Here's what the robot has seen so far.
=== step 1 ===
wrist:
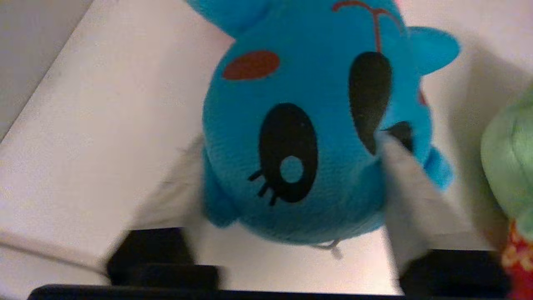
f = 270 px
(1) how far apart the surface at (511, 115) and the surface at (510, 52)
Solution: ~0.087 m
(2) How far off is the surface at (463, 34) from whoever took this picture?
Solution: ~0.224 m
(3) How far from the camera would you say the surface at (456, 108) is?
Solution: ~0.203 m
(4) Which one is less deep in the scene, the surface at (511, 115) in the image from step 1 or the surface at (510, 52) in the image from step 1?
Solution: the surface at (511, 115) in the image from step 1
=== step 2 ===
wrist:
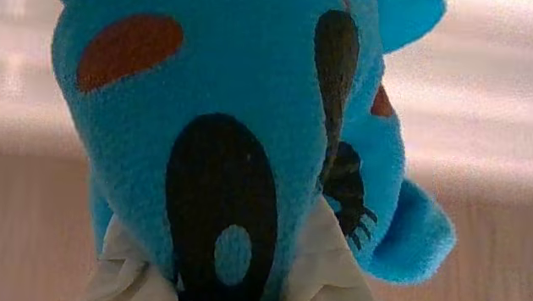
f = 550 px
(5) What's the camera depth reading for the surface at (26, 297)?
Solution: ~0.359 m
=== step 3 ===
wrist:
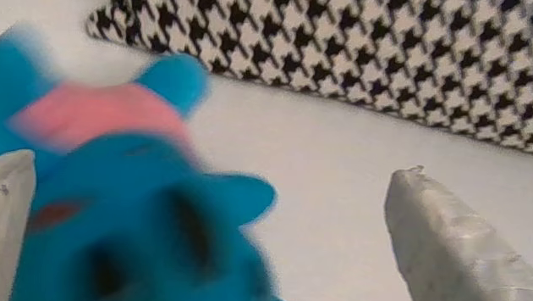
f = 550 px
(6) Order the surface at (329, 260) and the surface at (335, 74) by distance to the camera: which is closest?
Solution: the surface at (329, 260)
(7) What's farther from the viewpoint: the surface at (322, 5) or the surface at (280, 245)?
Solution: the surface at (322, 5)
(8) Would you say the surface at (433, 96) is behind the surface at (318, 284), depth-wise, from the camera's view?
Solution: yes
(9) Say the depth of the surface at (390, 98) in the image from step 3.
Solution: ~0.471 m
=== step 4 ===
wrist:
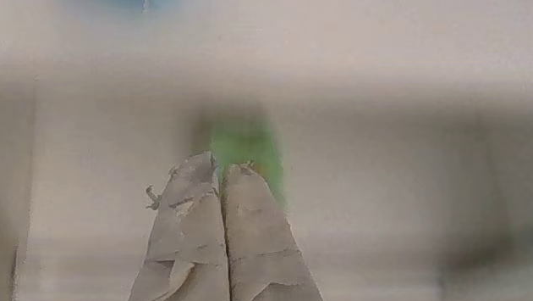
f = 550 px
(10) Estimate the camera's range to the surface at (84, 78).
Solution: ~0.376 m
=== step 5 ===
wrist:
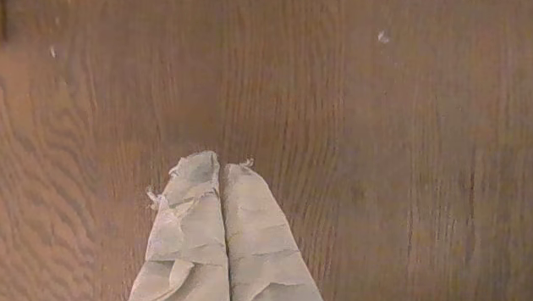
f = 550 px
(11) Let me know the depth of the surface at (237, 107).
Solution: ~0.579 m
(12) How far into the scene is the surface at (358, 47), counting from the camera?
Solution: ~0.602 m
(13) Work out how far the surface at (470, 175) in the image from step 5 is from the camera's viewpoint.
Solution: ~0.606 m
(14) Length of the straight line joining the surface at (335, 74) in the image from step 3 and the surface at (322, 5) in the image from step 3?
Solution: ~0.056 m
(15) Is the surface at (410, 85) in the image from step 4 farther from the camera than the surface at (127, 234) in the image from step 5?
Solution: no
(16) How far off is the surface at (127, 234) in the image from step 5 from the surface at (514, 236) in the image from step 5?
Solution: ~0.394 m
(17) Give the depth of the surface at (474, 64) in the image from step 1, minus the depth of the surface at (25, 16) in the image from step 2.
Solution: -0.061 m
